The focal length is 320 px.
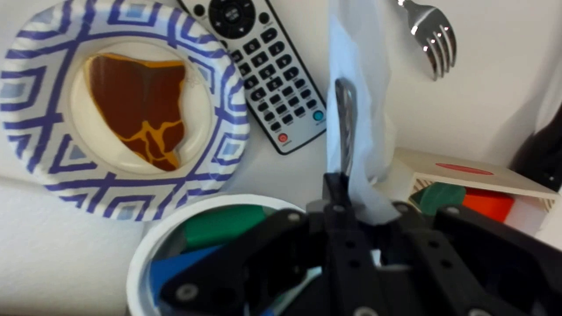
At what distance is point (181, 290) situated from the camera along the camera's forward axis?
0.08m

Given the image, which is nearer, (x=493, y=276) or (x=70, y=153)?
(x=493, y=276)

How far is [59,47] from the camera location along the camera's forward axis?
20.7 centimetres

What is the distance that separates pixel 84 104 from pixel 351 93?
0.19 metres

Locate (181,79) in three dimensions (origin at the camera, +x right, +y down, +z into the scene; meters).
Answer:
(-0.074, -0.058, 0.234)

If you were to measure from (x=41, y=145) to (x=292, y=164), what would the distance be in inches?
7.18

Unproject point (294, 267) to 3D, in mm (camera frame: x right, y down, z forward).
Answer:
(4, 40, 119)

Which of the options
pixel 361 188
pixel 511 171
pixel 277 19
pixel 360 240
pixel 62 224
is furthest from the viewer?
pixel 511 171

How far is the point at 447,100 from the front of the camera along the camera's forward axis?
0.28 metres

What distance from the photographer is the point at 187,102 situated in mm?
242

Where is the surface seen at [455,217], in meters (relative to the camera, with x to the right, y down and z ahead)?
(0.062, 0.021, 0.116)

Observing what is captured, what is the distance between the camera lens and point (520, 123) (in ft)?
1.00

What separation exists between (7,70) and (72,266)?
16.4 centimetres

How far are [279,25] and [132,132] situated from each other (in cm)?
13.2

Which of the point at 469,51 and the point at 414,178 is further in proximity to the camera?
the point at 469,51

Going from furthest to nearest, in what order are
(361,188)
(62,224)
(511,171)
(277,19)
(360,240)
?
(511,171)
(62,224)
(277,19)
(361,188)
(360,240)

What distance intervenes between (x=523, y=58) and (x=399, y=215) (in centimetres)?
25.2

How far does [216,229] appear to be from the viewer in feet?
0.79

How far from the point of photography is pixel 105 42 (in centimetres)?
21.5

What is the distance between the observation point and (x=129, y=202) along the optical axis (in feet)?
0.77

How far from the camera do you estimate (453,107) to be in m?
0.29

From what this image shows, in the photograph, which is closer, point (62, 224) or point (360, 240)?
point (360, 240)

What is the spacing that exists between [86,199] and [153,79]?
0.10 metres
